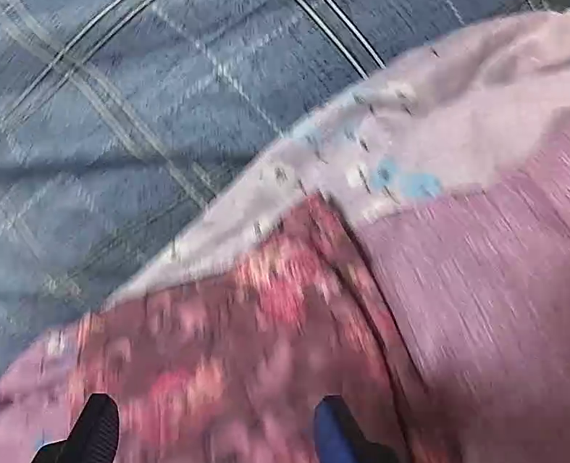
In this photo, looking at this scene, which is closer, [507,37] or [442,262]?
[442,262]

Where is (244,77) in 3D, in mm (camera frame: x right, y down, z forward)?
(-25, -105, 290)

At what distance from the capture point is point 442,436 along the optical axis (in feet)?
0.495

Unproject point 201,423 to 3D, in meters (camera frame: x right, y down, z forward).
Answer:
(-0.038, 0.090, 0.194)

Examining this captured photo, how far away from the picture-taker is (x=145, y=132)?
0.303 m

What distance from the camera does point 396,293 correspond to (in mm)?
208

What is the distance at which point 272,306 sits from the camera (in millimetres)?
229

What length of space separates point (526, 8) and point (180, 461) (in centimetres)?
36.8

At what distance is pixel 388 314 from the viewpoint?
0.668ft

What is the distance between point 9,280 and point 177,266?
0.588 feet

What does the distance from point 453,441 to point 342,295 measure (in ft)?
0.291

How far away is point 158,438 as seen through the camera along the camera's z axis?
0.652 feet

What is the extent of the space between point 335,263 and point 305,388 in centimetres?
7.5

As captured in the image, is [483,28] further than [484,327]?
Yes

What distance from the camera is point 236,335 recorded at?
228 mm

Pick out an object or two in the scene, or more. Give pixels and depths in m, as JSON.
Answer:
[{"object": "blue bedsheet", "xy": [95, 45], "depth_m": 0.281}, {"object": "pink panel", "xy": [204, 356], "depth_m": 0.229}, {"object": "garment", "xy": [458, 96], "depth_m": 0.236}]

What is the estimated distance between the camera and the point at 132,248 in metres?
0.342

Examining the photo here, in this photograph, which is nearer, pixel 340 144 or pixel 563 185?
pixel 563 185
